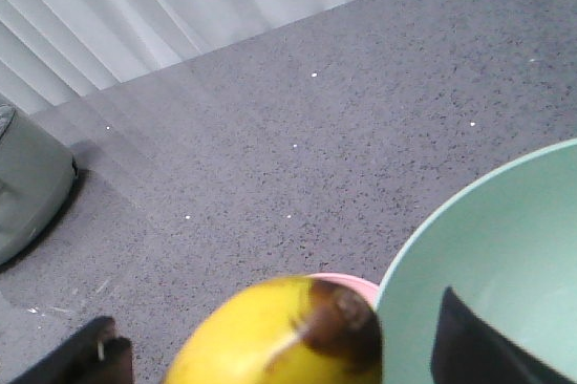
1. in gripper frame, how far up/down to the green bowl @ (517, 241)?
Down 3.8 centimetres.
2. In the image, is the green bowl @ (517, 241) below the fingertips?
No.
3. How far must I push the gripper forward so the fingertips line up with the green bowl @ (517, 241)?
14.5 centimetres.
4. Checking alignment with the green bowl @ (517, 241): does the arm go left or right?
Right.
